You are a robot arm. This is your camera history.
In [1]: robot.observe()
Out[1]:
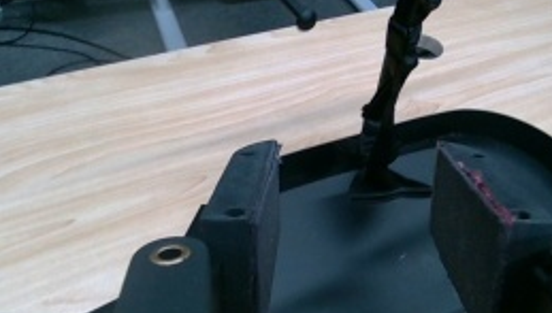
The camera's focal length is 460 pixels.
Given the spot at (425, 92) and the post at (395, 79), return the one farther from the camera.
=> spot at (425, 92)
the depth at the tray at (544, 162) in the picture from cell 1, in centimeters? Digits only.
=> 37.3
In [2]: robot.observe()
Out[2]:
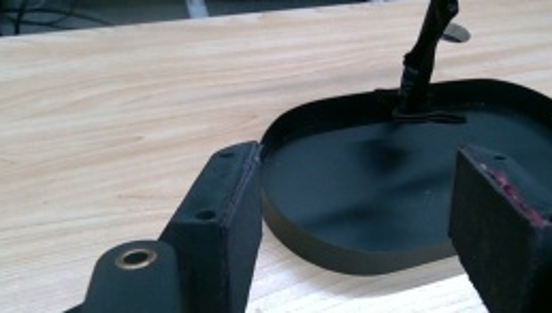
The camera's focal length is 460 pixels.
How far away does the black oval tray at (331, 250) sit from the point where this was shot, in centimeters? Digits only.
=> 29.4
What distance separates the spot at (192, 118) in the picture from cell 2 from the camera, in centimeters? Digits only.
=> 40.7
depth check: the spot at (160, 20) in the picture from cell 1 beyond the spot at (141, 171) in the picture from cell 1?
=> Yes
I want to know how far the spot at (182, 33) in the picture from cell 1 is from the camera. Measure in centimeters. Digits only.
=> 162.4
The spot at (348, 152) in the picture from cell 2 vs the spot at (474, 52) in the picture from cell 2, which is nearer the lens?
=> spot at (348, 152) in the picture from cell 2
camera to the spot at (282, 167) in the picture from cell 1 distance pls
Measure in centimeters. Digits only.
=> 34.5
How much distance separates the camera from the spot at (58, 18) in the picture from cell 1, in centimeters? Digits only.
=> 167.9
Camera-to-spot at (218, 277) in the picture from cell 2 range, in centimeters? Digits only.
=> 7.6
